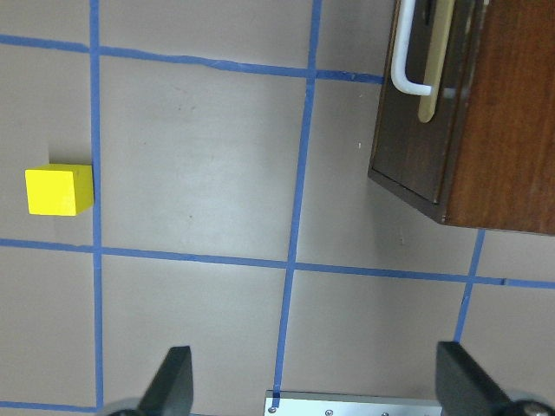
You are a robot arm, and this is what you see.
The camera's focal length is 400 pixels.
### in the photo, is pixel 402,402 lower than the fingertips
yes

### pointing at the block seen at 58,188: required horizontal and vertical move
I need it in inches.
left 10.0, up 2.0

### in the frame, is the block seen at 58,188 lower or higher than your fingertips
higher

